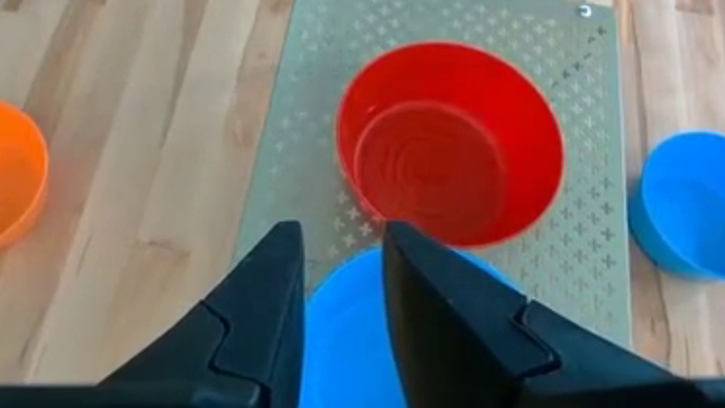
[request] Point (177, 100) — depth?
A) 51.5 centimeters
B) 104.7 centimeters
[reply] A
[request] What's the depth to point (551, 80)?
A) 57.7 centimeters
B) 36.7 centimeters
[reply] A
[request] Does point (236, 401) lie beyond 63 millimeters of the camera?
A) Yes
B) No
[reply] B
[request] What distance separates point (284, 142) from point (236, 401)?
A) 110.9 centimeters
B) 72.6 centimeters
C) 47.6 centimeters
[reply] C
